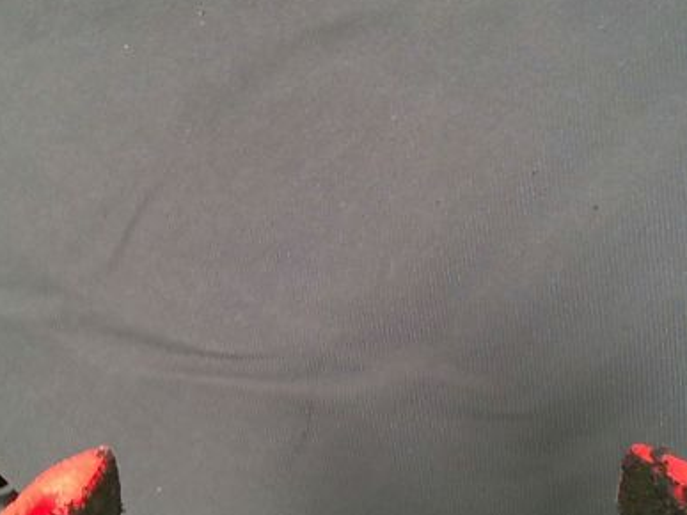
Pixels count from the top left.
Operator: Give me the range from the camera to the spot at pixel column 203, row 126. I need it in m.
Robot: Approx. 0.193 m
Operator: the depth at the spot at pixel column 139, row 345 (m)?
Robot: Approx. 0.204 m
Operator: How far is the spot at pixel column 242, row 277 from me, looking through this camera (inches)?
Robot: Approx. 7.8 in
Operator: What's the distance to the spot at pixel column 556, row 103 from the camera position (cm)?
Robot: Approx. 18.1 cm
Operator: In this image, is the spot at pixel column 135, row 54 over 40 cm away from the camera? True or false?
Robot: False
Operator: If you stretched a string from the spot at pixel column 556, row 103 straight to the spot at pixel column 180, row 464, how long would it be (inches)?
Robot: Approx. 5.9 in
